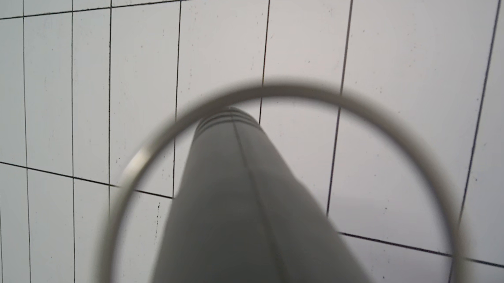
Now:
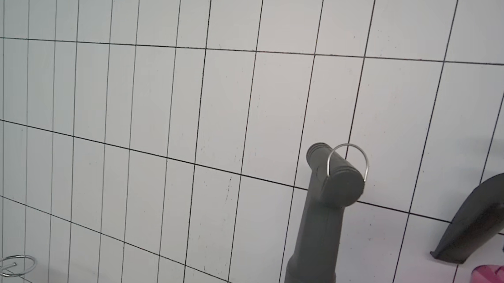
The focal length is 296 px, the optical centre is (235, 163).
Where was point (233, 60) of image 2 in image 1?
[149, 19]
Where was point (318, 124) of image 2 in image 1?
[284, 108]
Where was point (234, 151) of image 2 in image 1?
[161, 163]
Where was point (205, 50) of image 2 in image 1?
[110, 9]
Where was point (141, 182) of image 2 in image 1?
[44, 214]
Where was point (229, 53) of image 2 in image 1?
[143, 10]
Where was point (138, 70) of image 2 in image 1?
[28, 52]
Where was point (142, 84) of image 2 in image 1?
[35, 73]
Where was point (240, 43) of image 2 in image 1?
out of view
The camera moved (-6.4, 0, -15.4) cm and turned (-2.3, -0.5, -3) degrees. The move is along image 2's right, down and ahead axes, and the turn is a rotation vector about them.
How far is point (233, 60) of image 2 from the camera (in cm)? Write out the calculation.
In image 1: (149, 19)
Lens distortion: small, but non-square pixels can throw off triangulation
Depth ≈ 41.3 cm
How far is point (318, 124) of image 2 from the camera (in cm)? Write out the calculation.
In image 1: (284, 108)
Lens distortion: small
With the camera's turn undone = (284, 108) rotated by (2.3, 0.5, 3) degrees = (290, 98)
Shift in x = 290 − 318 = -28 px
Pixels from centre = 290 − 235 = 55 px
Depth = (focal length × move right − pixels from centre × move ahead) ÷ shift = (296 × (-6.4) − 55 × (-15.4)) ÷ (-28) = (-1894.4 − (-847)) ÷ (-28) = -1047.4 ÷ (-28) = 37.4 cm
